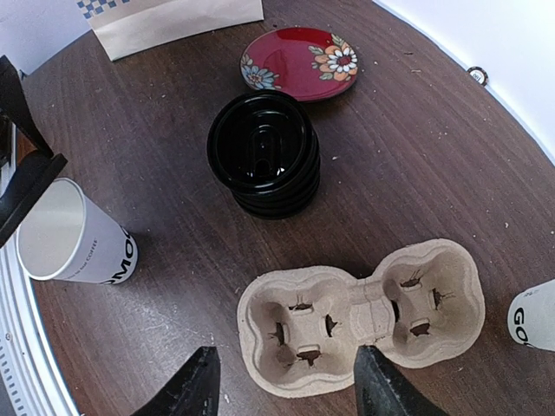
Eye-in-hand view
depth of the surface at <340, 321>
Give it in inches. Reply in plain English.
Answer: 9.3 inches or so.
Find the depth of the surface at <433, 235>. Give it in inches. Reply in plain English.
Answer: I'd estimate 11.1 inches.
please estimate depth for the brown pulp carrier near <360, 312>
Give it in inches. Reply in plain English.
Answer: The brown pulp carrier near <360, 312> sits about 8.6 inches away.
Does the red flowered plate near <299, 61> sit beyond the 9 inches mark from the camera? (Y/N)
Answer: Y
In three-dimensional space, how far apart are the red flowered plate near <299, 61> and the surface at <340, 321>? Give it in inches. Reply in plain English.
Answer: Straight line: 12.9 inches.
